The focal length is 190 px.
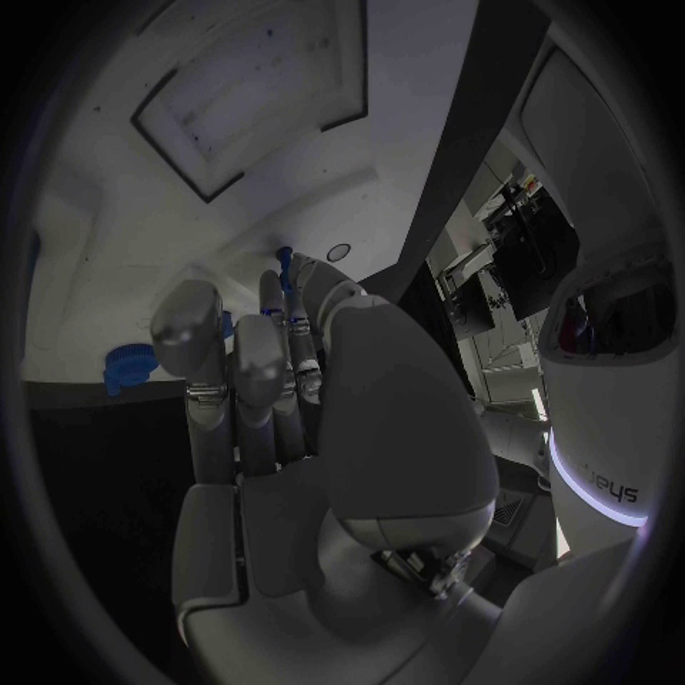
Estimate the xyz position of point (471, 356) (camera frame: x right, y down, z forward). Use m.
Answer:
(2.629, 0.223, 3.243)

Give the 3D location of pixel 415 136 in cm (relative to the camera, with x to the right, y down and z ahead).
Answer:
(4.8, -10.1, 8.6)

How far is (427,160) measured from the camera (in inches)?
4.25

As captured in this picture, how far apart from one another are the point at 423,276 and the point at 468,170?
1395mm

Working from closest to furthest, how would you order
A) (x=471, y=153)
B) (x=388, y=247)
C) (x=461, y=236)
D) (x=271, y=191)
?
1. (x=271, y=191)
2. (x=471, y=153)
3. (x=388, y=247)
4. (x=461, y=236)

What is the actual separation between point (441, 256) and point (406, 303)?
1.456 ft

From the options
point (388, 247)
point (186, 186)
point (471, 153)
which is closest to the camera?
point (186, 186)

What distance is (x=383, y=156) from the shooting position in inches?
3.68

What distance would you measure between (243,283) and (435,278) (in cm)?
167.7

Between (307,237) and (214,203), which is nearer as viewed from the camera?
(214,203)

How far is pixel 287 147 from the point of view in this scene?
55 millimetres

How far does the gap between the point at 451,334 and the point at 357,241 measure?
146.0 cm

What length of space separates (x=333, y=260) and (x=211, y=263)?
0.342 ft

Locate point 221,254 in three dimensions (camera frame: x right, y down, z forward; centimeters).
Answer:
(-7.4, -4.4, 10.4)

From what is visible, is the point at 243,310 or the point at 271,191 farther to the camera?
the point at 243,310

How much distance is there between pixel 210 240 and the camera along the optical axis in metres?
0.091

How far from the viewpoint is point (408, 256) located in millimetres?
270

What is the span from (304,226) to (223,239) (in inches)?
2.04

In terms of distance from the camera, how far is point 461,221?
46.78 inches

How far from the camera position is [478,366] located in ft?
10.547

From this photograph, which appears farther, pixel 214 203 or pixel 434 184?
pixel 434 184

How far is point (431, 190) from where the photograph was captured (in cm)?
14.4

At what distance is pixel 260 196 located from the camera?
86mm
